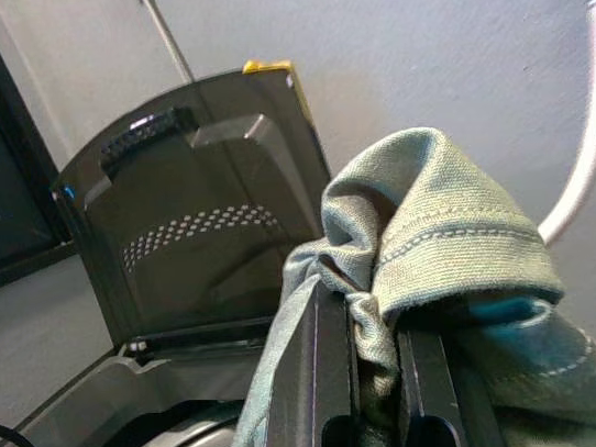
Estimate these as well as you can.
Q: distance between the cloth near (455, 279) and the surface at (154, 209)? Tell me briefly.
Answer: Best guess: 50.8 centimeters.
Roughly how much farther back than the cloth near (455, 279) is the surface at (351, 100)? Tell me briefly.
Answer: 46.0 centimeters more distance.
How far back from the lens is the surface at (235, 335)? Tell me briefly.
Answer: Somewhere near 52.1 centimeters.
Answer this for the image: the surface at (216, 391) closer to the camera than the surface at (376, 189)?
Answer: No
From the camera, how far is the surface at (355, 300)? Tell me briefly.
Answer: Approximately 8.4 centimeters.
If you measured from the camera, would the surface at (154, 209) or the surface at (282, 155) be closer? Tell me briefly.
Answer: the surface at (282, 155)
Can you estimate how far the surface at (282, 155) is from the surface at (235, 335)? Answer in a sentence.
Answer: My estimate is 22.3 centimeters.
